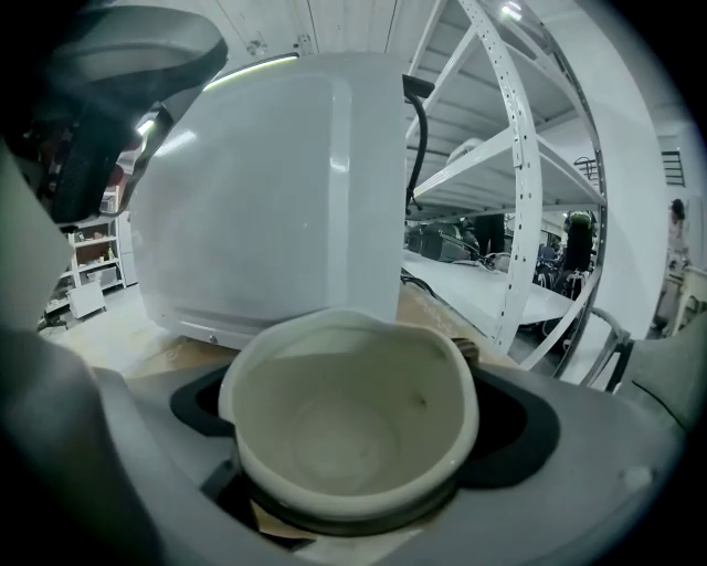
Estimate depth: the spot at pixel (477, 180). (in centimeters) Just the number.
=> 43.9
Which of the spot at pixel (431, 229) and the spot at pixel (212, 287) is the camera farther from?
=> spot at pixel (431, 229)
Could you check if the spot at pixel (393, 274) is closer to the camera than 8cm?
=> no
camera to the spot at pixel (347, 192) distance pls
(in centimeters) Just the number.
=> 9.8
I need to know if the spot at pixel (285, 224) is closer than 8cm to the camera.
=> no
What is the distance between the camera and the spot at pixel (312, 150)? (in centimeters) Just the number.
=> 9.0
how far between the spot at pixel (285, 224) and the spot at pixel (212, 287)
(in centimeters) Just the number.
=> 7.5
